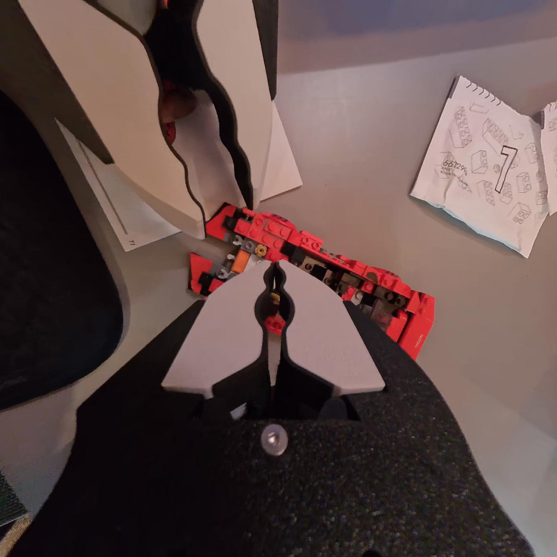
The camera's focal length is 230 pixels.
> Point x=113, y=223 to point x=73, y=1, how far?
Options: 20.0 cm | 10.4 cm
10.4 cm
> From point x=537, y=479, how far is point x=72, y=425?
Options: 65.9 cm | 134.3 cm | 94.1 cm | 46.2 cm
46.2 cm
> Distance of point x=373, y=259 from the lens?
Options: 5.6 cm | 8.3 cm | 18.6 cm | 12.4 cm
18.6 cm
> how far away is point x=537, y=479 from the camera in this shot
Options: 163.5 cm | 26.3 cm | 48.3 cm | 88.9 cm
26.3 cm
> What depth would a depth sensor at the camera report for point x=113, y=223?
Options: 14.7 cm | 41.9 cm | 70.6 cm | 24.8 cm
14.7 cm
